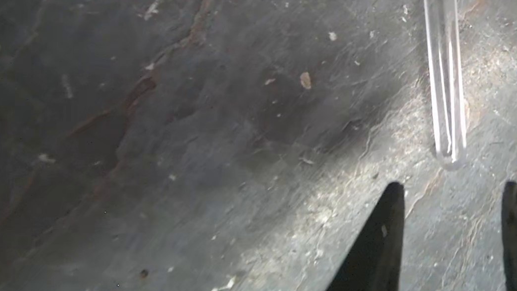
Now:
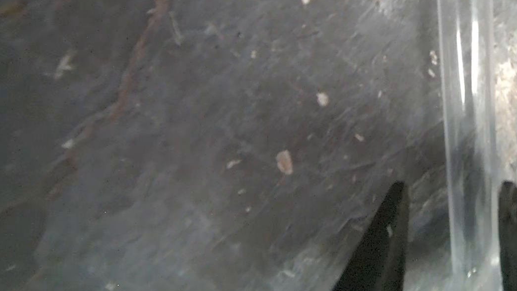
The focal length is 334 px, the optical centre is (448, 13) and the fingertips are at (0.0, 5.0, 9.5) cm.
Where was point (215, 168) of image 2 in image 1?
[256, 85]
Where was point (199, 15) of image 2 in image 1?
out of view
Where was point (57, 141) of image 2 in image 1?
[142, 64]
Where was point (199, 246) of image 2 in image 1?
[242, 143]
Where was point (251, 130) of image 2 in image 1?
[283, 57]
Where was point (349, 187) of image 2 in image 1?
[349, 98]
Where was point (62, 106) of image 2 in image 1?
[148, 39]
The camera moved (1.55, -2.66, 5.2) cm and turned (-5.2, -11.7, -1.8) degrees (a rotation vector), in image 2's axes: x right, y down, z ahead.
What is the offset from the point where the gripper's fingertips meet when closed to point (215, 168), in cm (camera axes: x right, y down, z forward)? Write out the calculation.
In image 1: (256, 85)
Lens distortion: small
With the camera's turn undone = (256, 85) rotated by (5.2, 11.7, 1.8) degrees = (339, 44)
Parallax in x = 339 - 215 = 124 px
Pixels from centre = 339 - 448 = -109 px
Depth = (focal length * move right - pixels from centre * move ahead) / parallax = (334 * 1.55 - (-109) * 5.2) / 124 = (517.7 - (-566.8)) / 124 = 1084.5 / 124 = 8.7 cm
Right of the camera ≈ -6.1 cm
Down from the camera ≈ 3.8 cm
From the fingertips = (right, down, depth) - fingertips = (-6.1, 3.8, 8.7) - (0.0, 5.0, 9.5) = (-6.1, -1.2, -0.8) cm
Between the fingers? no
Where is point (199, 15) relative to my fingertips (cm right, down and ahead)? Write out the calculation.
In image 1: out of view, so can't triangulate
Estimated depth ≈ 8.3 cm
Right of the camera = (x - centre x) * depth / focal length = (199 - 448) * 8.3 / 334 = -6.2 cm
Down from the camera = (y - centre y) * depth / focal length = (15 - 13) * 8.3 / 334 = 0.0 cm
From the fingertips = (right, down, depth) - fingertips = (-6.2, 0.0, 8.3) - (0.0, 5.0, 9.5) = (-6.2, -5.0, -1.2) cm
Between the fingers? no
